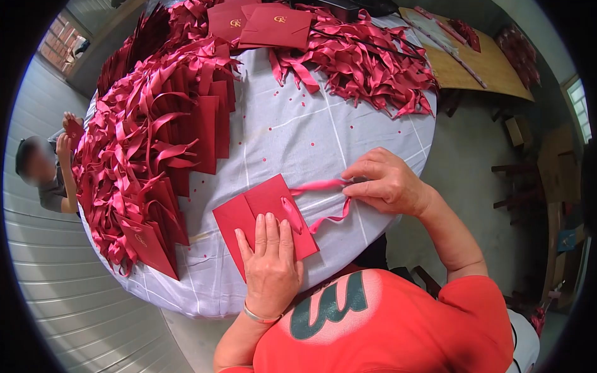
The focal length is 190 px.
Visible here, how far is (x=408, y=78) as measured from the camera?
30.4 centimetres

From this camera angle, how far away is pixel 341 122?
1.066 ft

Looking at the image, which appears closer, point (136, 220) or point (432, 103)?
point (136, 220)

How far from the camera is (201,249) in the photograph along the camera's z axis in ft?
1.000

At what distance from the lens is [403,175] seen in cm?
23.0

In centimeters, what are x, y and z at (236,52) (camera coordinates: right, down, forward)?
(-15.7, -33.8, 38.5)

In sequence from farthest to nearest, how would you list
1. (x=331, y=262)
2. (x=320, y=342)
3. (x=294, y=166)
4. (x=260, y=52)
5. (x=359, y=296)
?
(x=260, y=52) → (x=294, y=166) → (x=331, y=262) → (x=359, y=296) → (x=320, y=342)

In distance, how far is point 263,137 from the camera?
331 mm

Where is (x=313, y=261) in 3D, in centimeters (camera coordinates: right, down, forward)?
(2.3, 11.9, 29.1)

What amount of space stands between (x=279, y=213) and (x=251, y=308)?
6.06 inches

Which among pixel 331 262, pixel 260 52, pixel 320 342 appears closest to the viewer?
pixel 320 342

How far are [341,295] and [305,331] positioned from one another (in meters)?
0.072

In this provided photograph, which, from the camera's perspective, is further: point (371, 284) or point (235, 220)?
point (235, 220)

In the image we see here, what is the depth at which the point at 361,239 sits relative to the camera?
291 millimetres

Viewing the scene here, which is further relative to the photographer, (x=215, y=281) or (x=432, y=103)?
(x=432, y=103)

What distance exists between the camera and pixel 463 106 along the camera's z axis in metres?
1.143

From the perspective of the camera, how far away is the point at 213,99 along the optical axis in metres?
0.268

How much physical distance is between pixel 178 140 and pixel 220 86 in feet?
0.368

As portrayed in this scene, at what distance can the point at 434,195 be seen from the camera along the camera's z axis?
24.2cm

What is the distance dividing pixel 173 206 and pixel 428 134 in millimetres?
479

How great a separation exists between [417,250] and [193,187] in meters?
1.288

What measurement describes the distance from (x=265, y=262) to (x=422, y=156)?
322 mm

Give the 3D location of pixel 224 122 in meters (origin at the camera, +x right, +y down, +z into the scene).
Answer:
(-0.127, -0.108, 0.302)
